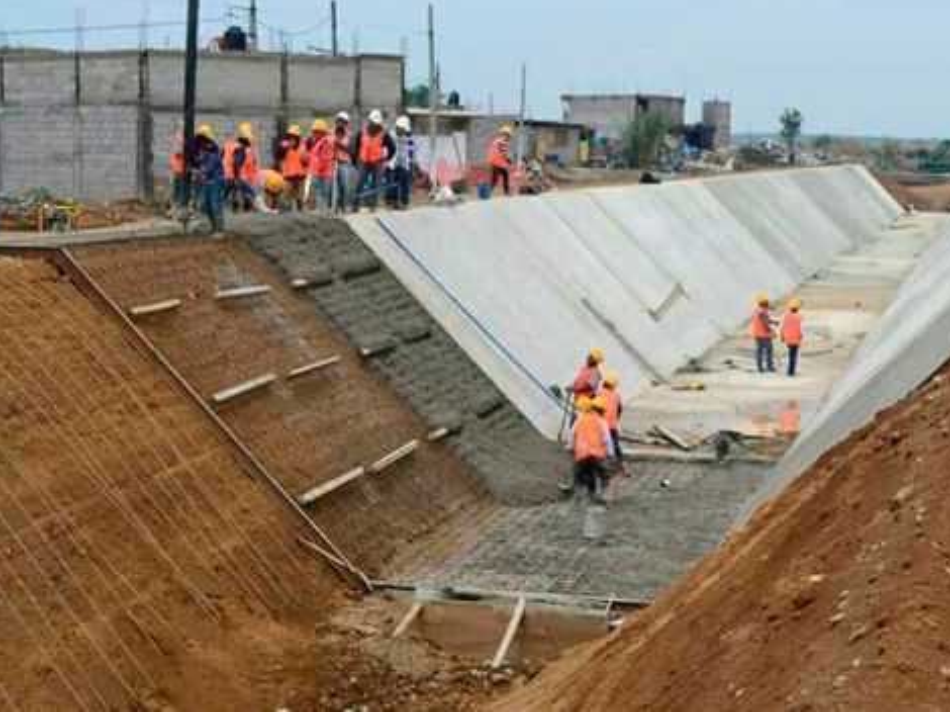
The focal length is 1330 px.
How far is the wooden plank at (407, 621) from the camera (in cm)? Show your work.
Edge pixels: (422, 601), (394, 637)
Physical span ≈ 44.3 cm
Span in pixels = √((422 − 394)² + (637 − 601)²) = 46 px
Depth = focal length × physical span ÷ span in pixels = 1330 × 44.3 ÷ 46 = 1280.8 cm
